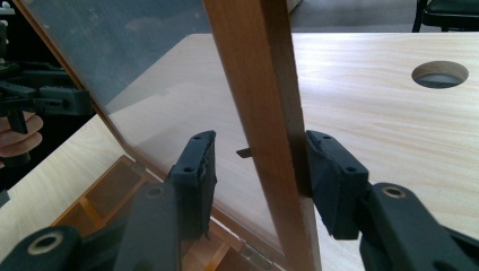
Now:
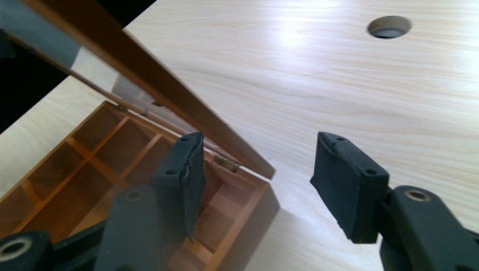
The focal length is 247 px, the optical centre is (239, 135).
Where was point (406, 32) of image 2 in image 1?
[460, 80]
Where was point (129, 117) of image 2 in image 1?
[146, 180]
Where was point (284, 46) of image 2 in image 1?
[315, 94]
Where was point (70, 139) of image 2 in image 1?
[84, 199]
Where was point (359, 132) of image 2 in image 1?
hidden
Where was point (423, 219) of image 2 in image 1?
on the gripper
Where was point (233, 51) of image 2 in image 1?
hidden
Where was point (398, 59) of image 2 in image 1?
[457, 114]
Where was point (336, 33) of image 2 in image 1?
[374, 80]
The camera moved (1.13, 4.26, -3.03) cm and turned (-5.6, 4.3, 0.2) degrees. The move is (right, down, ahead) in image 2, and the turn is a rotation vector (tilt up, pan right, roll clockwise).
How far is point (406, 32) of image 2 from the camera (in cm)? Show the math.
In image 1: (460, 80)
Lens distortion: small
Corrected for the turn = (460, 80) rotated by (5.6, -4.3, -0.2) degrees = (434, 58)
Parallax in x = 434 - 406 = 28 px
Pixels from centre = 434 - 239 = 195 px
Depth = (focal length * move right - pixels from centre * move ahead) / parallax = (247 * 1.13 - 195 * (-3.03)) / 28 = (279.11 - (-590.85)) / 28 = 869.96 / 28 = 31.1 cm
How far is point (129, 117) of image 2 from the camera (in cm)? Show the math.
In image 1: (146, 180)
Lens distortion: small
Corrected for the turn = (146, 180) rotated by (5.6, -4.3, -0.2) degrees = (126, 157)
Parallax in y = 157 - 117 = 40 px
Pixels from centre = 157 - 135 = 22 px
Depth = (focal length * move down - pixels from centre * move ahead) / parallax = (247 * 4.26 - 22 * (-3.03)) / 40 = (1052.22 - (-66.66)) / 40 = 1118.88 / 40 = 28.0 cm
